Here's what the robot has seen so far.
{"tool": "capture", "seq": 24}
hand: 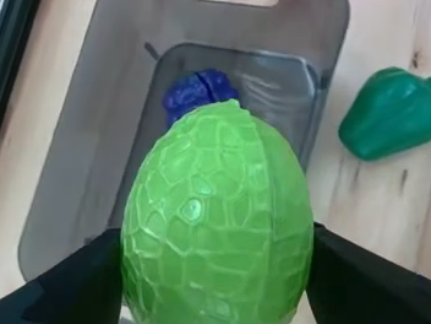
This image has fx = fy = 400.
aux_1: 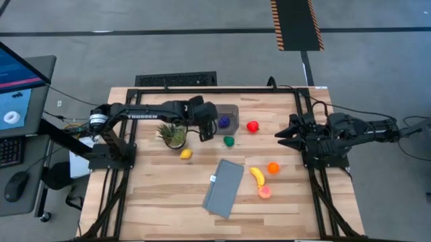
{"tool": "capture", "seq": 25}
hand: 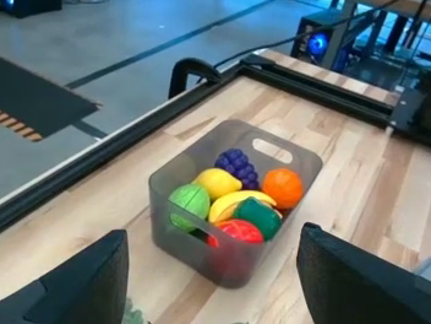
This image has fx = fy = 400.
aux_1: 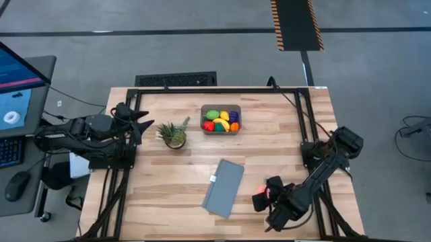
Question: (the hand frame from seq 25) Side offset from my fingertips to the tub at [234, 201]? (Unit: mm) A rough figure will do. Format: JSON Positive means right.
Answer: {"right_mm": 59}

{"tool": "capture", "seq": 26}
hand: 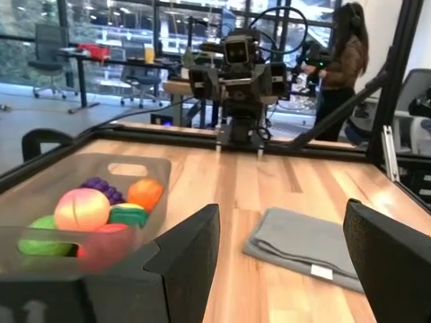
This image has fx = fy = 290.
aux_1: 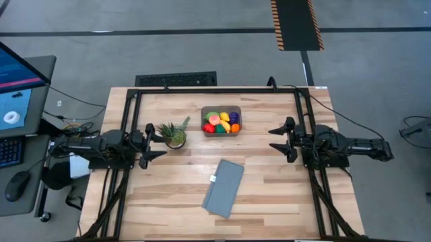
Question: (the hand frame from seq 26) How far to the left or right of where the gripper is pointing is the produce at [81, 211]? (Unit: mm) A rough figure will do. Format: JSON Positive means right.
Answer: {"right_mm": -185}

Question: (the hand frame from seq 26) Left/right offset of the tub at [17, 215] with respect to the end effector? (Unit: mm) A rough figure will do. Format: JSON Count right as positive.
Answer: {"right_mm": -268}

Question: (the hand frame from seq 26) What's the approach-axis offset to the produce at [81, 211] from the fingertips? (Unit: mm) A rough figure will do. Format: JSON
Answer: {"answer_mm": 161}

